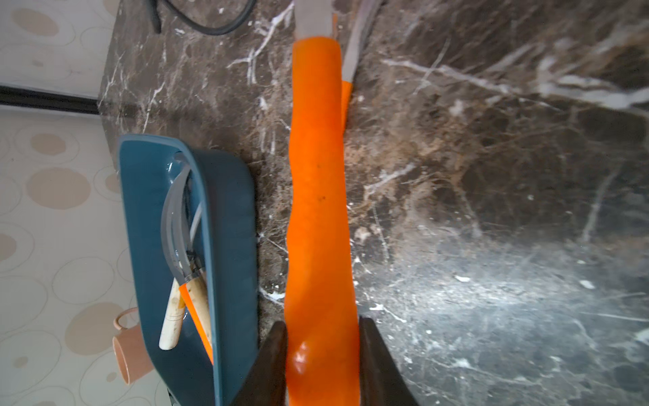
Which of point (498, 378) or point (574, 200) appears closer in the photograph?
point (574, 200)

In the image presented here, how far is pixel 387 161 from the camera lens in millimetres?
172

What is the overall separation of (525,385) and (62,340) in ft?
2.650

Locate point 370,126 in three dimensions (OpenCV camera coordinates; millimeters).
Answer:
(36, -54, 176)

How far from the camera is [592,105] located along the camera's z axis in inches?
4.32

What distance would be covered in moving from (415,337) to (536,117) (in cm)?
15.9

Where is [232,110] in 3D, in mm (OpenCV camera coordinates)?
(-111, -103, 273)

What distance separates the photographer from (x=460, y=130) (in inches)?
5.61

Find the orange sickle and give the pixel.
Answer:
[320,210]

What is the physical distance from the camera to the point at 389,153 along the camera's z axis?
17.1 centimetres

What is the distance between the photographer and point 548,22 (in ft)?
0.374

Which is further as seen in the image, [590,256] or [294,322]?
[590,256]

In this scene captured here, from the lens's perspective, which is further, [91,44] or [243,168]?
[91,44]

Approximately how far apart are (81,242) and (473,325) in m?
0.819

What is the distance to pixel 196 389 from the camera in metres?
0.340

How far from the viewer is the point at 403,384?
62 millimetres

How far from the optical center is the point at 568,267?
0.403 ft

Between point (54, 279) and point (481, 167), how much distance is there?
2.714ft
